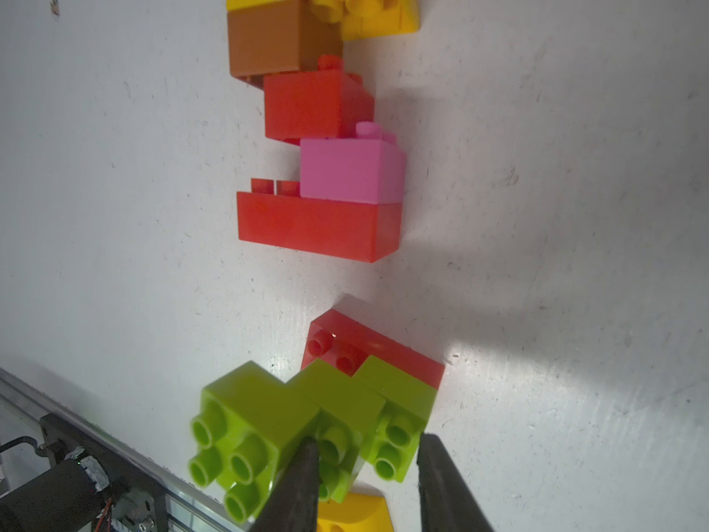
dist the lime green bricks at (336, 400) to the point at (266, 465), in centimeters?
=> 2.5 cm
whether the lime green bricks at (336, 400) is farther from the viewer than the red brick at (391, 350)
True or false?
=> false
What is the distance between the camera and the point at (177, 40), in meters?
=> 0.153 m
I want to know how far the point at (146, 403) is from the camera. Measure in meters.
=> 0.235 m
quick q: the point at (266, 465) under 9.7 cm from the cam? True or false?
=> true
